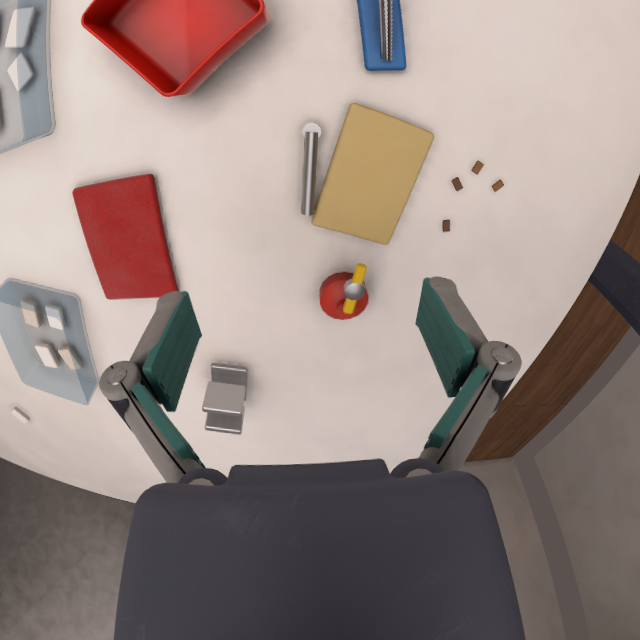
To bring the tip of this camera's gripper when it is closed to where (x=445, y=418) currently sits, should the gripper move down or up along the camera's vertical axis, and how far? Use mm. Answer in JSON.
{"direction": "down", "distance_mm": 31}

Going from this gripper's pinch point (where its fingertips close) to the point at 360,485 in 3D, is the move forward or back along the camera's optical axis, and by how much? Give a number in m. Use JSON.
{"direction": "back", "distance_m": 0.082}

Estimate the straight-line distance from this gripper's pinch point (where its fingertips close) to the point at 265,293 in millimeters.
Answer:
223

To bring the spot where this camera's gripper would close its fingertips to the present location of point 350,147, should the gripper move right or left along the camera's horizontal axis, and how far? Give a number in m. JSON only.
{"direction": "right", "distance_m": 0.031}

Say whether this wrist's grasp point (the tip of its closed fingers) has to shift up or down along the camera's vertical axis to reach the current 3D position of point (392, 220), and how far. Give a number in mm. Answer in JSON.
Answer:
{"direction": "up", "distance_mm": 88}

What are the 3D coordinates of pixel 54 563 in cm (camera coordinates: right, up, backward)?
(-106.7, -97.9, -73.7)

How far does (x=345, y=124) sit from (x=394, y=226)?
107mm

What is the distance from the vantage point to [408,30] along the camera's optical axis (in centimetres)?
18.8

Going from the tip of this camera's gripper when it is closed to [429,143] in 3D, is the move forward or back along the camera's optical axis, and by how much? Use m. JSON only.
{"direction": "forward", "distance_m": 0.111}

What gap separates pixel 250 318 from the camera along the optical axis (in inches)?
14.64

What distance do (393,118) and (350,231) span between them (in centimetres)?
11.3

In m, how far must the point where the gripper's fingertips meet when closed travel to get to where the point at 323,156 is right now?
0.19

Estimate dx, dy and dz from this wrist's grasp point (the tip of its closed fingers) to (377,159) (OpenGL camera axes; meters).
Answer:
(0.055, 0.133, -0.121)

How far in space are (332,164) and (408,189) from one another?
7.3cm

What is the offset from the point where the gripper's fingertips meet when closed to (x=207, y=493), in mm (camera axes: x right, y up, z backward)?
(-15, -38, 84)

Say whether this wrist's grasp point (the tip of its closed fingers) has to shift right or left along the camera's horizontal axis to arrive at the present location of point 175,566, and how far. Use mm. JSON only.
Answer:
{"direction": "left", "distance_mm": 18}

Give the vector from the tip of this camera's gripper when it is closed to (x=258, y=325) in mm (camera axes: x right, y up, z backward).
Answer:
(-66, -12, -243)

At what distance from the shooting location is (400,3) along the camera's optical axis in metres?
0.17

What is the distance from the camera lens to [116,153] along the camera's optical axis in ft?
0.78

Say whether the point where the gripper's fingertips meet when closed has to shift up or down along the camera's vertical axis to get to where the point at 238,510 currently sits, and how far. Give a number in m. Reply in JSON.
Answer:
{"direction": "down", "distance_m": 0.039}
